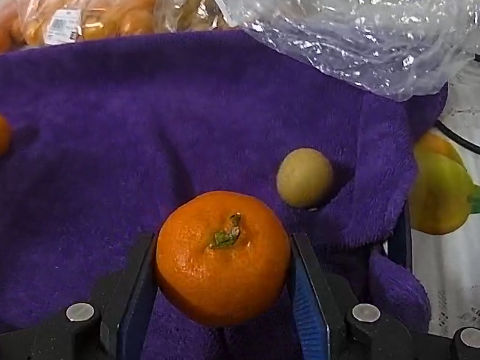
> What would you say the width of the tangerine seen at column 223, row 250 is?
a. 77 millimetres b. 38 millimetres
b
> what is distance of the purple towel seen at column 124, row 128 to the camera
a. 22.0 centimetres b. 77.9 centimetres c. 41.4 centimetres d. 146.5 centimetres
a
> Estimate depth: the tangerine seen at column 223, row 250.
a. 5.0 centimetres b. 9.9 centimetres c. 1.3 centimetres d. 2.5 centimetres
b
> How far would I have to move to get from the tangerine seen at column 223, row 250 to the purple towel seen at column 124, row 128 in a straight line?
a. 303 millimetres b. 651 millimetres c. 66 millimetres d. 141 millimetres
d
